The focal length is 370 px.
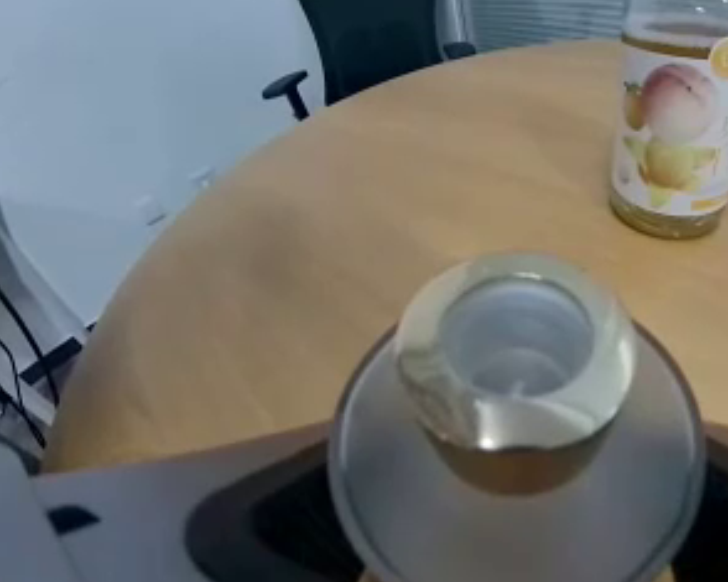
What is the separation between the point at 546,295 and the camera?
6.9 cm

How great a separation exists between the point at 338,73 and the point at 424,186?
1257 mm

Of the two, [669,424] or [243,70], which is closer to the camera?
[669,424]

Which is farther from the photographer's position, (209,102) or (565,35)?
(209,102)

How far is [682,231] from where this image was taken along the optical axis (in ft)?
0.468

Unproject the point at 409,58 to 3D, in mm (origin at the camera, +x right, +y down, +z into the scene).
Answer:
(114, -834, 1209)

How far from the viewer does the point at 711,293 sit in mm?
123

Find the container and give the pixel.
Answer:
(513, 434)

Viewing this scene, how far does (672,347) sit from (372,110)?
0.426 metres

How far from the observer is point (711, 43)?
78 millimetres

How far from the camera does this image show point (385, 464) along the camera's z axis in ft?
0.290

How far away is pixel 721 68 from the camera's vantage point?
0.266 ft

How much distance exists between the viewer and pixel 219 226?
0.334 meters

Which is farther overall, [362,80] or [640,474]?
[362,80]

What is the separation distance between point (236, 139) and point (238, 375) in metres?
1.510

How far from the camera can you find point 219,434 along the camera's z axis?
0.182 m

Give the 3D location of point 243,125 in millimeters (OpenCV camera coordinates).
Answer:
(-507, -628, 1467)

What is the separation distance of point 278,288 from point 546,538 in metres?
0.200
